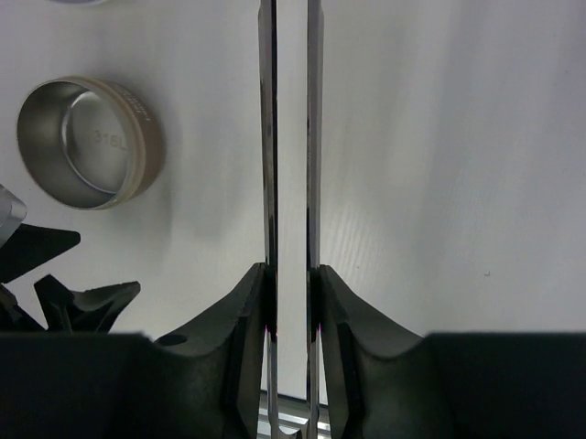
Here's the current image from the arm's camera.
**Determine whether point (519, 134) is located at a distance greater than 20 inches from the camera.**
No.

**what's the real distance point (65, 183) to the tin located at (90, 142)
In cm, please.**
About 4.7 centimeters.

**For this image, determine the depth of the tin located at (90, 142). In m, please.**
About 0.352 meters.

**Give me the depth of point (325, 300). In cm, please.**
About 10.9 centimeters.

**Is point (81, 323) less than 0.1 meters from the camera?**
No.

